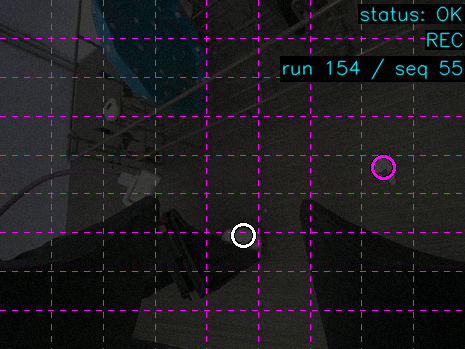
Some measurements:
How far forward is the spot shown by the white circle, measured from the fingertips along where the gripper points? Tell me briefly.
Around 93 mm forward.
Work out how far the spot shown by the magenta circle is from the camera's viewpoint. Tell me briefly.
299 mm, roughly.
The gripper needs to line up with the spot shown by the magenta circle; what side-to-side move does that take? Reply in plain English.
For the spot shown by the magenta circle: 161 mm right.
